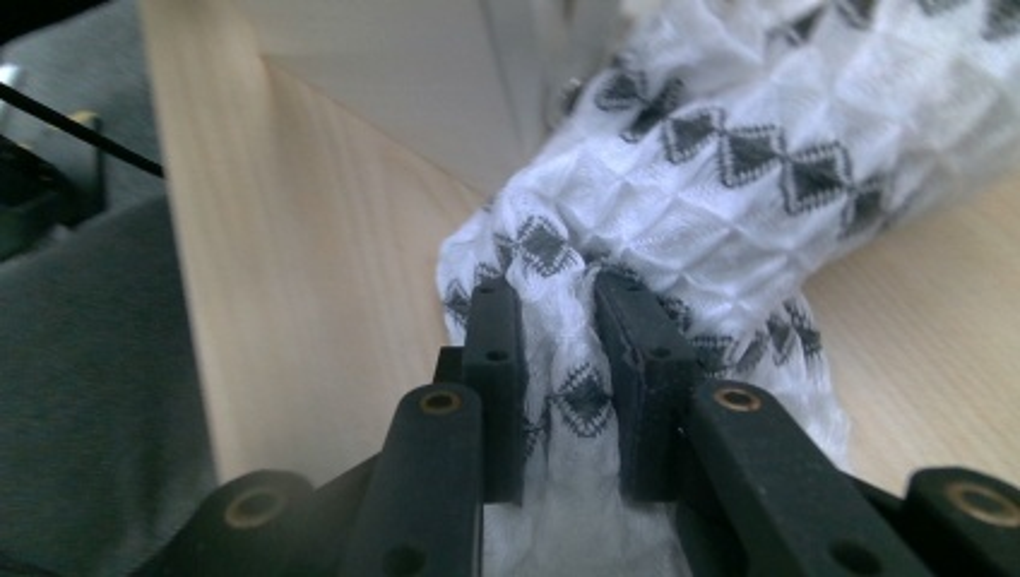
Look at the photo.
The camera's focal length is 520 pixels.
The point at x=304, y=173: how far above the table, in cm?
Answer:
0.0
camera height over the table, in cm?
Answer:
12.2
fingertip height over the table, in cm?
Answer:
1.7
